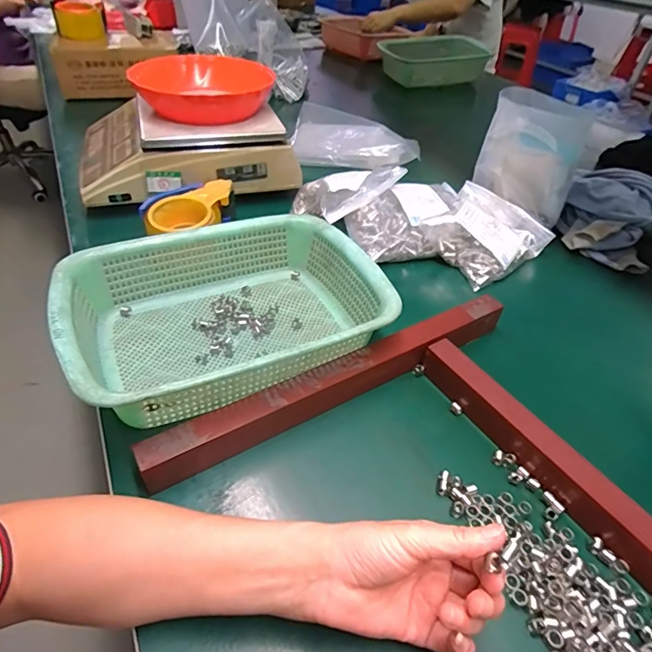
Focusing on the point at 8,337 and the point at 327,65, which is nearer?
the point at 327,65

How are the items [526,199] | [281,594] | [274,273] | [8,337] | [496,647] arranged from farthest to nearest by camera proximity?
1. [8,337]
2. [526,199]
3. [274,273]
4. [496,647]
5. [281,594]

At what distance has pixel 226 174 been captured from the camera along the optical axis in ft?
2.175

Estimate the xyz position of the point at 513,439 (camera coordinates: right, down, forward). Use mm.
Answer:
(169, 102, 398)

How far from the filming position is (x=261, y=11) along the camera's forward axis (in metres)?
1.037

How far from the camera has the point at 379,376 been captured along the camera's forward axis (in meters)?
0.434

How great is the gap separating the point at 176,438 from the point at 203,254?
0.235 m

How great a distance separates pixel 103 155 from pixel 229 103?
210 millimetres

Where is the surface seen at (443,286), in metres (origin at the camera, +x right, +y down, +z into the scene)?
(0.164, -0.055, 0.617)

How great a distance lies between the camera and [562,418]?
54.0cm

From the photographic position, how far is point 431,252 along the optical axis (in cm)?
61.6

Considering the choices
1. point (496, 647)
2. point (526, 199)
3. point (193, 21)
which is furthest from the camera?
point (193, 21)

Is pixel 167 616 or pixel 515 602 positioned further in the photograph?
pixel 515 602

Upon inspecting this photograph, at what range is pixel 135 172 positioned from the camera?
0.622 meters

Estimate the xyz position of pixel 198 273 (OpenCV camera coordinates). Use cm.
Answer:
(-14.8, -6.1, 51.3)

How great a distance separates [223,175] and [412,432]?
470mm

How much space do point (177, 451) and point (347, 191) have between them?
44.4 cm

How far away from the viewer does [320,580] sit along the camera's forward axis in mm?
254

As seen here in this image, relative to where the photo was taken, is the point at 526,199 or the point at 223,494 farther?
the point at 526,199

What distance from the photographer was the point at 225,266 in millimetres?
526

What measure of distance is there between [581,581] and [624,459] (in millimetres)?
242

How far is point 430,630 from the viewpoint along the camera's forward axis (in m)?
0.263

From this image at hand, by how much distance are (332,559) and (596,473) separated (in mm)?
230
